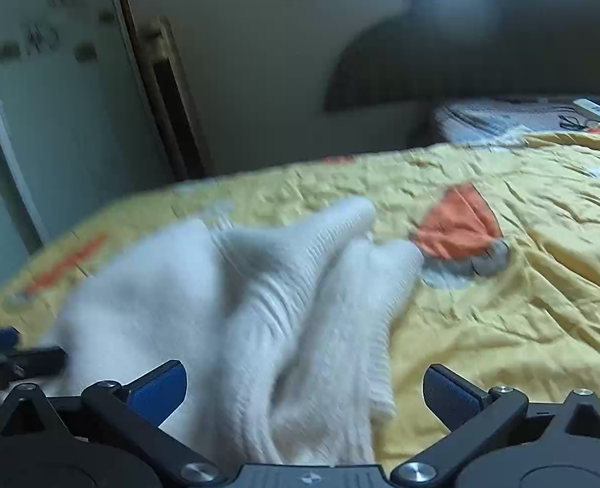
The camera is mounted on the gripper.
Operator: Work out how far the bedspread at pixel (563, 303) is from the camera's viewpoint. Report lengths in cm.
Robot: 20.9 cm
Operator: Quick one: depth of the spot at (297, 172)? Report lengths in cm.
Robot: 65.1 cm
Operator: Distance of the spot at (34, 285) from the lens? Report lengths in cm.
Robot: 52.9 cm
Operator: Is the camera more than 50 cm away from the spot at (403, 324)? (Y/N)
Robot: N
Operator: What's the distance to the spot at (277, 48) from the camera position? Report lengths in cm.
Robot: 127.7 cm
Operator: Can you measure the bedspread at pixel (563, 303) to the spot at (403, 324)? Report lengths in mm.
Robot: 119 mm
